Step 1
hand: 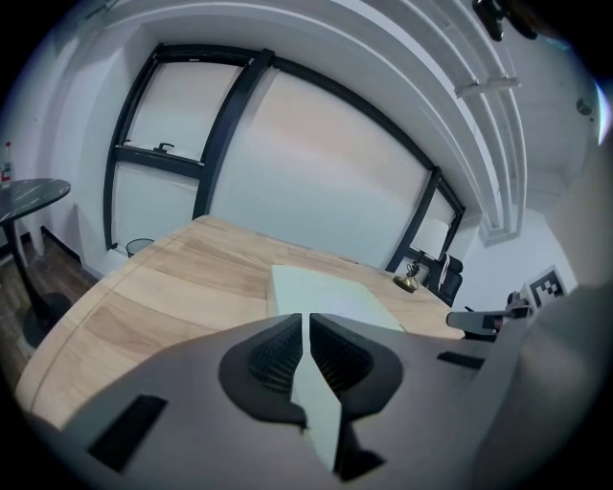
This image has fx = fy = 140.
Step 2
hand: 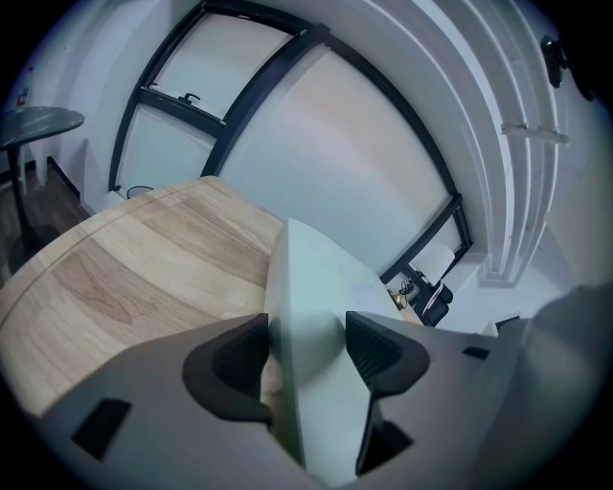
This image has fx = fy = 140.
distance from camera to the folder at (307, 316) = 0.09 metres
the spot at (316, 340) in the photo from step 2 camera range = 0.08 metres
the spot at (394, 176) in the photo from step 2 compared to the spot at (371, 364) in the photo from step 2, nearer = the spot at (371, 364) in the photo from step 2
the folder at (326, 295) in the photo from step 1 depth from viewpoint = 0.24 metres
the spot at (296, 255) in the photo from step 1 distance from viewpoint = 0.51 metres
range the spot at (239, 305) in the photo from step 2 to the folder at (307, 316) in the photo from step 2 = 0.13 metres
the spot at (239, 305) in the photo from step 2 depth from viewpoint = 0.18 metres
